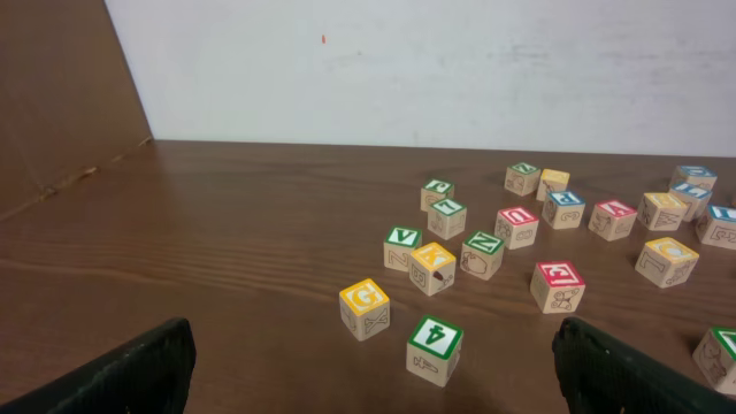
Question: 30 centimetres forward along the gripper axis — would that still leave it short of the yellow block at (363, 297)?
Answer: No

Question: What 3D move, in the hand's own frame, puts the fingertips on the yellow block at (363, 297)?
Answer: 0.4 centimetres left, 11.8 centimetres down, 15.9 centimetres forward

